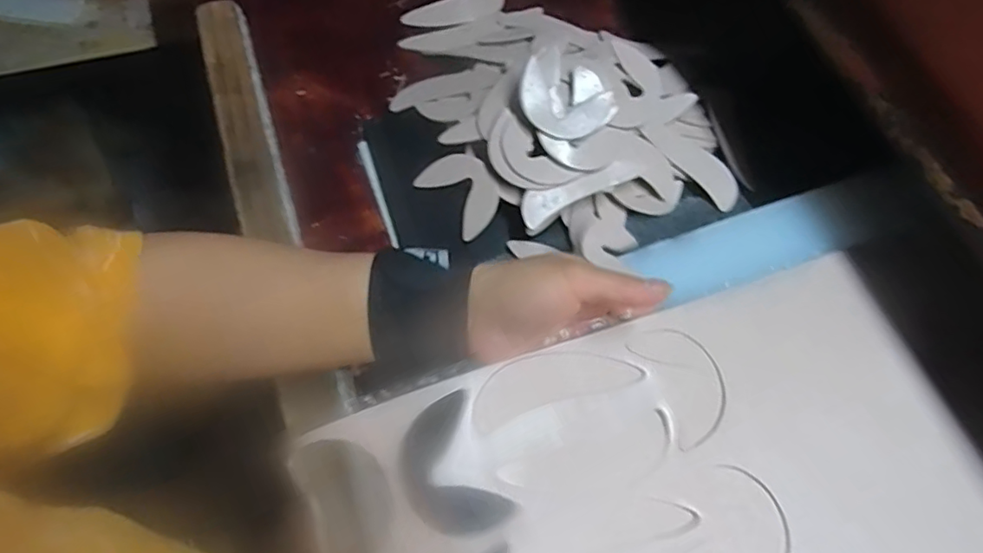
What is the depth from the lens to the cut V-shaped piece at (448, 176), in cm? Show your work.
Edges: (430, 164), (487, 226)
Actual size across the line of sight ≈ 6.4 cm
Apparent size = √((487 - 430)² + (226 - 164)²) = 84 px
Focal length ≈ 570 px
Depth = focal length · actual size / apparent size = 570 · 6.4 / 84 = 43.4 cm
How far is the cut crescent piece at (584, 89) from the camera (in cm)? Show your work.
Edges: (527, 60), (612, 119)
Actual size across the line of sight ≈ 7.5 cm
Apparent size = √((612 - 527)² + (119 - 60)²) = 103 px
Depth = focal length · actual size / apparent size = 570 · 7.5 / 103 = 41.5 cm
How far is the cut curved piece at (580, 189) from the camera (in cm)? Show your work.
Edges: (529, 231), (646, 166)
Actual size across the line of sight ≈ 9.7 cm
Apparent size = √((646 - 529)² + (231 - 166)²) = 134 px
Depth = focal length · actual size / apparent size = 570 · 9.7 / 134 = 41.3 cm
